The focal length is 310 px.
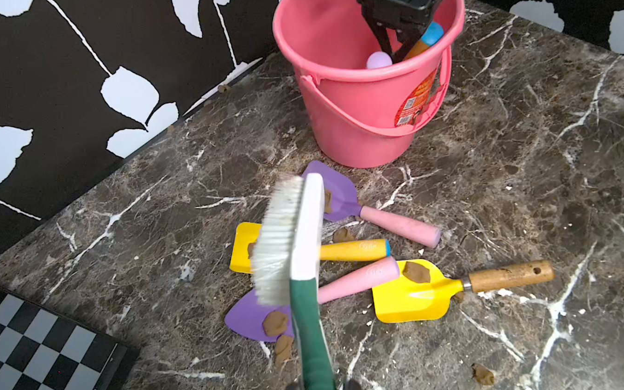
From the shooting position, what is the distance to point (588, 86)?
0.489 metres

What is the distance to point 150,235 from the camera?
464 mm

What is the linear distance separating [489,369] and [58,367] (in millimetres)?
482

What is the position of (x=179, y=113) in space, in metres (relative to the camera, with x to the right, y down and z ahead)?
(-0.254, -0.145, 0.616)

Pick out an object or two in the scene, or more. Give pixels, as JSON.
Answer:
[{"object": "brush", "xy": [292, 237]}]

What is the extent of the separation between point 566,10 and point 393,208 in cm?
52.5

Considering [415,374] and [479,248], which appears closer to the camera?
[415,374]

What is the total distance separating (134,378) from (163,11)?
1.624 ft

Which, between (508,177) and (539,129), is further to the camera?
(539,129)

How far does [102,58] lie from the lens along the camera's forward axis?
1.594 ft

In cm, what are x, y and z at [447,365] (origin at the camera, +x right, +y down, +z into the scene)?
(14.6, 17.2, 32.0)

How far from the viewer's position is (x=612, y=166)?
0.413m

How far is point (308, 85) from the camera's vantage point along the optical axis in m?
0.322

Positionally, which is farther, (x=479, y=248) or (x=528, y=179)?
(x=528, y=179)

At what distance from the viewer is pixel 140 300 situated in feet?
1.349

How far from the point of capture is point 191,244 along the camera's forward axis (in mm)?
445

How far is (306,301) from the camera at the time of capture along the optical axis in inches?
4.34

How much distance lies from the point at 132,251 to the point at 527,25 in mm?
756
